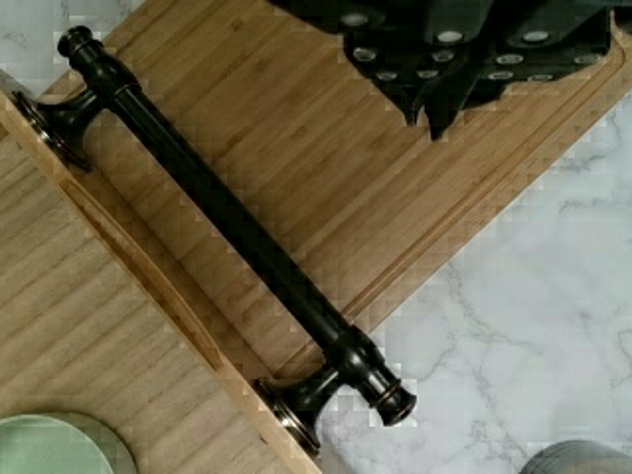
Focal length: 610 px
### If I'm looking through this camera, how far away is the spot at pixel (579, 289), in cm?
The spot at pixel (579, 289) sits about 43.3 centimetres away.

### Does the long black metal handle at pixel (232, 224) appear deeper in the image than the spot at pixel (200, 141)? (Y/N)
N.

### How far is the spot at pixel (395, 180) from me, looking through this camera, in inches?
Close to 17.2 inches.

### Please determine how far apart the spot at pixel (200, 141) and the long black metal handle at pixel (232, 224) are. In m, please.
Estimated: 0.110 metres.

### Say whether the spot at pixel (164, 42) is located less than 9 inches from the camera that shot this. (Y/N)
N.

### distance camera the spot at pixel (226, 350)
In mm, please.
338 millimetres from the camera.

